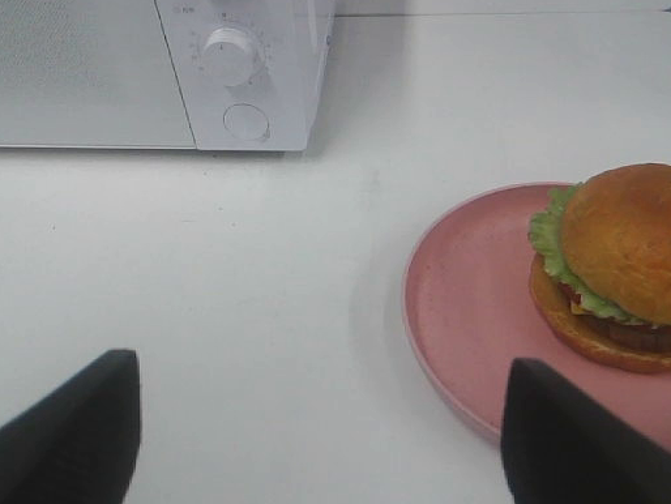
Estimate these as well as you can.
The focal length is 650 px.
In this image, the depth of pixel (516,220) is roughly 45.5 cm.
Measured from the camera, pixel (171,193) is 51.0 cm away.
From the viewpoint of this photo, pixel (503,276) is 42.8 cm away.
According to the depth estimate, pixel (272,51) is 44.6 cm from the camera.
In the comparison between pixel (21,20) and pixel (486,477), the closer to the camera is pixel (486,477).
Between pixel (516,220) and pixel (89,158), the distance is 34.6 cm.
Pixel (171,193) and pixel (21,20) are 15.7 cm apart.
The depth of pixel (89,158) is 54.2 cm.
